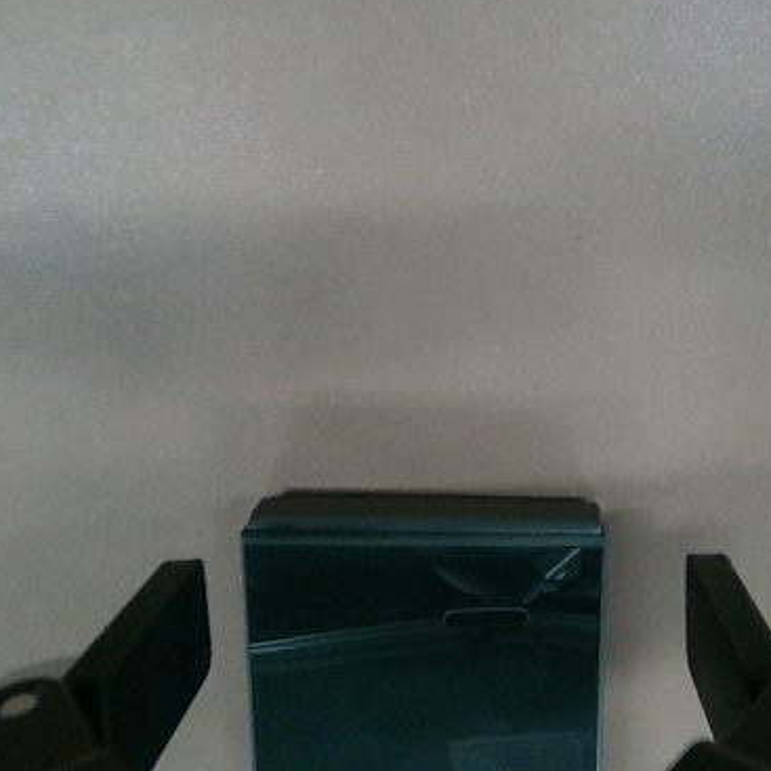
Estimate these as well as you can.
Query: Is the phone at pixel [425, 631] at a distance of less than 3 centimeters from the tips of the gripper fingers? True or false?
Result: True.
